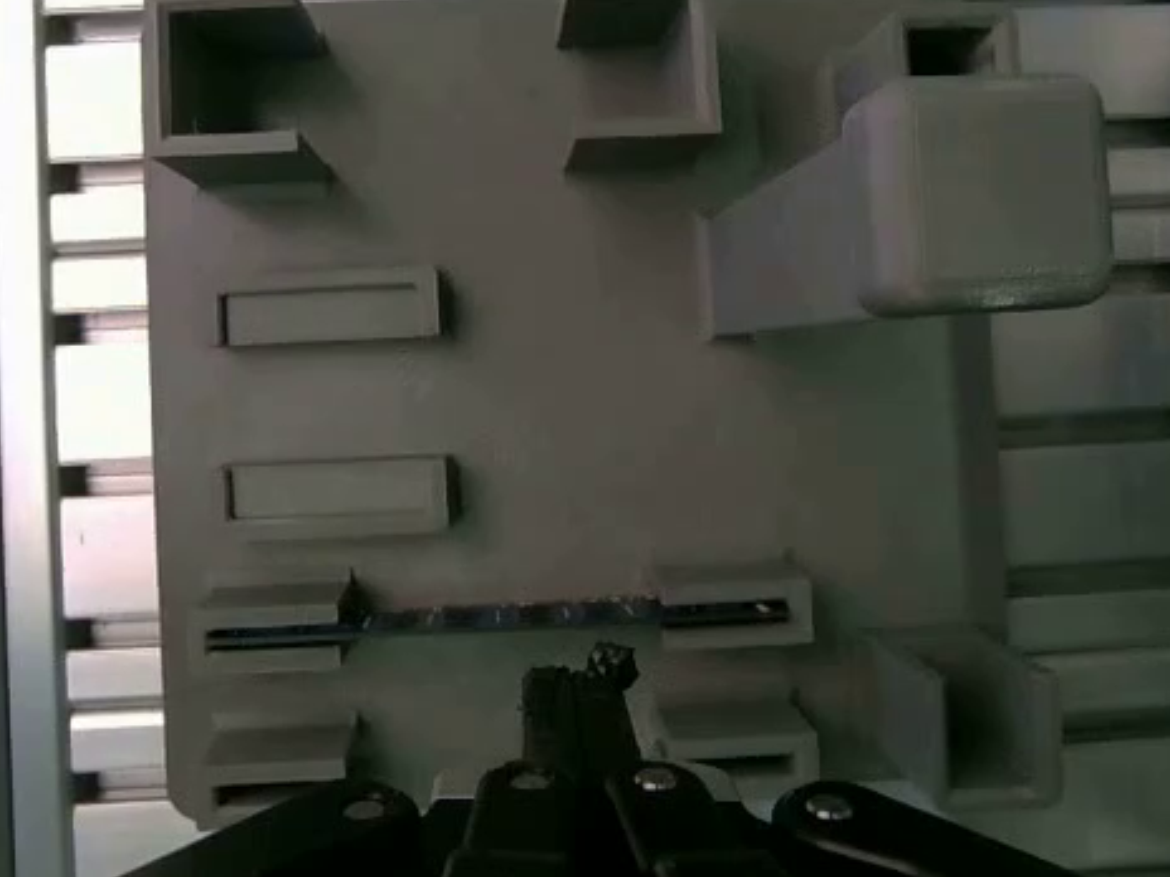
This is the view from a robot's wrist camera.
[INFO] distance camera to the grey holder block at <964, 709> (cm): 24
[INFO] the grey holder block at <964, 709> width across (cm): 4
